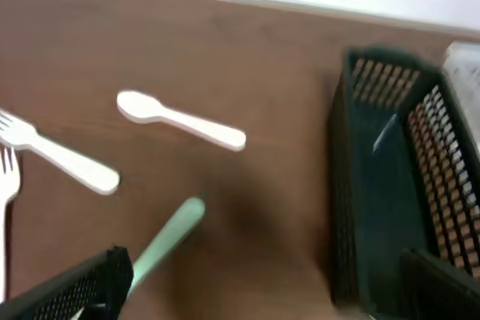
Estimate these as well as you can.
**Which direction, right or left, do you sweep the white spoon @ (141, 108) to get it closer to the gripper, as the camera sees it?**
Right.

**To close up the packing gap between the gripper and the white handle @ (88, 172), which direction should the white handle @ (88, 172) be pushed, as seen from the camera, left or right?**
Right.

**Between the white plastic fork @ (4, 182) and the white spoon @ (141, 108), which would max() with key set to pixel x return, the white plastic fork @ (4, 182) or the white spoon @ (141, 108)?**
The white spoon.

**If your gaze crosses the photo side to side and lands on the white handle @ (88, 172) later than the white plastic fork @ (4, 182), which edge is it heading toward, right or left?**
Right.

